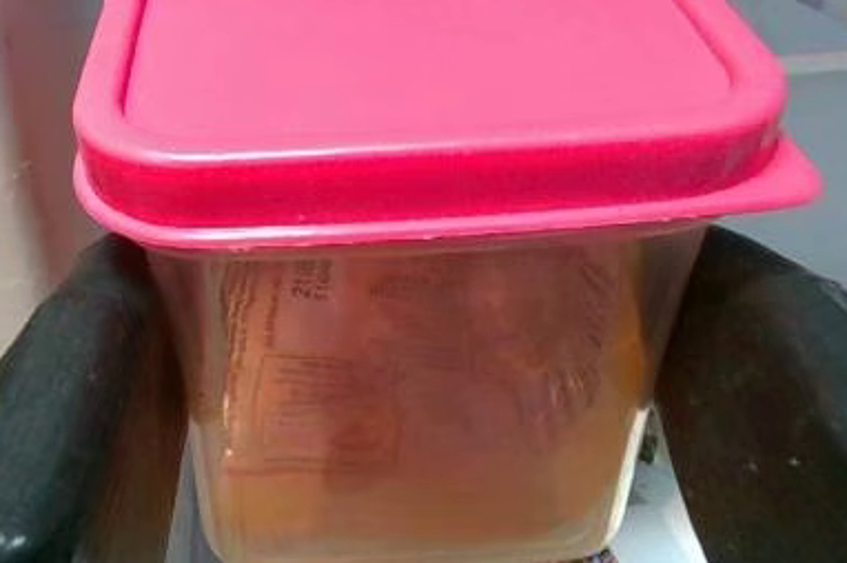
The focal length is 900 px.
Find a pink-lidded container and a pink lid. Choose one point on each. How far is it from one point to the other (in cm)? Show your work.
Pink-lidded container: pixel (420, 116), depth ≈ 7.4 cm
Pink lid: pixel (391, 36), depth ≈ 8.9 cm
Difference across the image ≈ 0.9 cm
Depth difference = 8.9 - 7.4 = 1.5 cm
Distance = √(difference across the image² + depth difference²) = √(0.9² + 1.5²) = 1.7 cm
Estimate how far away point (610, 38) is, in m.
0.086
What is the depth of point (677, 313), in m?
0.092
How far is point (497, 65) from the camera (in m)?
0.082
